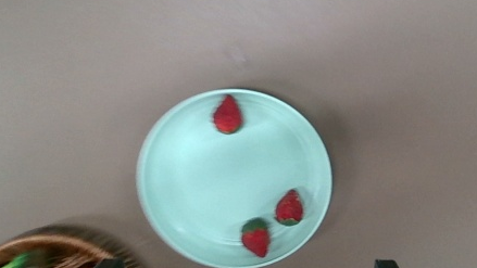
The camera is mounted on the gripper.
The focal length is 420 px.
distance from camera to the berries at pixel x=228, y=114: 0.416 metres
